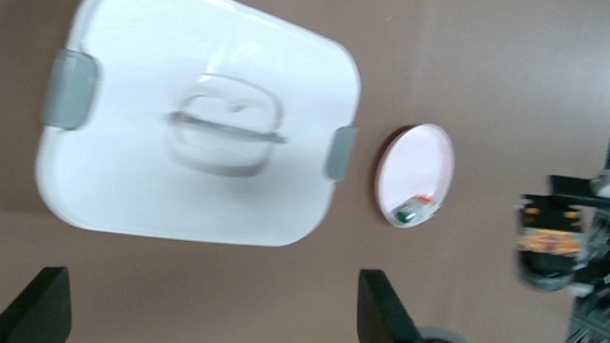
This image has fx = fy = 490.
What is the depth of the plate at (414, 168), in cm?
88.1
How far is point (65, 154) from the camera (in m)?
0.412
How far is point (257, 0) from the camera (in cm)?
65.7
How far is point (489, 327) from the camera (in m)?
1.086
